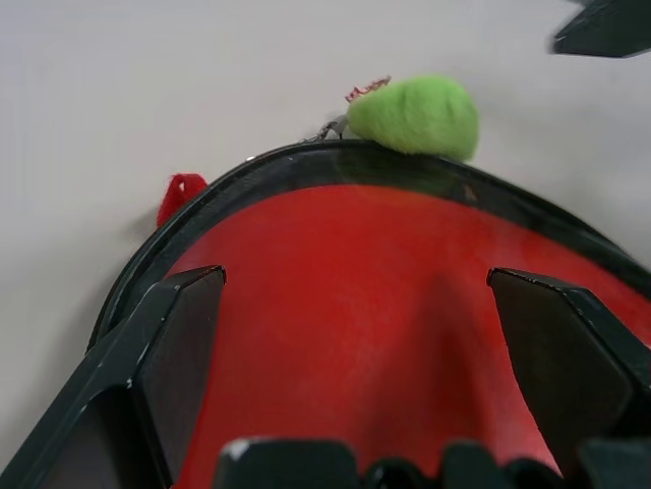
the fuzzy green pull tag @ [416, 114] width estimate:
3 centimeters
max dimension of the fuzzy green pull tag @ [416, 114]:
5 centimeters
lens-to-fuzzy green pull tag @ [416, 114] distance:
15 centimeters
